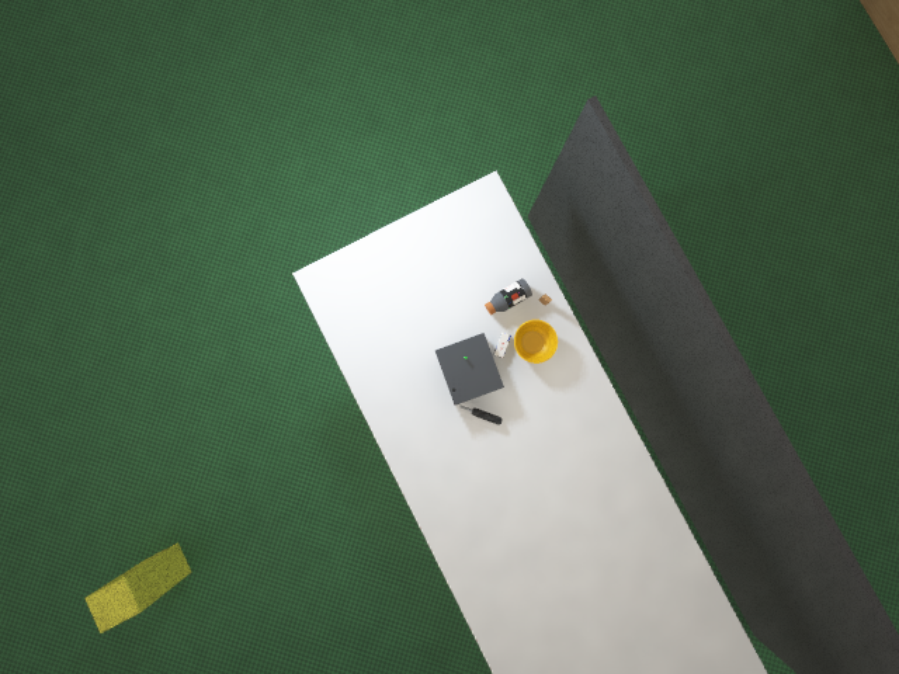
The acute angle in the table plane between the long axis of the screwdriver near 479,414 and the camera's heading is 69°.
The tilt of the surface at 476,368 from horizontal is 0°.
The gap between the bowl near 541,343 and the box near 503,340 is 0.01 m.
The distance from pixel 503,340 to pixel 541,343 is 0.09 m.
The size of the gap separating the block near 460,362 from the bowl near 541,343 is 0.05 m.
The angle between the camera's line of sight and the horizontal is 86°.
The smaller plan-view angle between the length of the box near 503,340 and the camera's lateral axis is 69°.
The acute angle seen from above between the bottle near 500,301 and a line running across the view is 30°.
